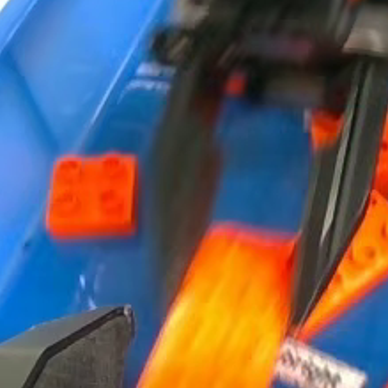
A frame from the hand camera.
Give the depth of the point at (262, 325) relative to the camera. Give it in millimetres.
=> around 175 millimetres
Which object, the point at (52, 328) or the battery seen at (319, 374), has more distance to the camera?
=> the battery seen at (319, 374)
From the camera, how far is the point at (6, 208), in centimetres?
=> around 25.1 centimetres
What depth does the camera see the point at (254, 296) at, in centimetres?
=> around 18.2 centimetres
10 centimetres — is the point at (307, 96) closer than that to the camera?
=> nope
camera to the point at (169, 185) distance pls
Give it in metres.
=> around 0.196 metres
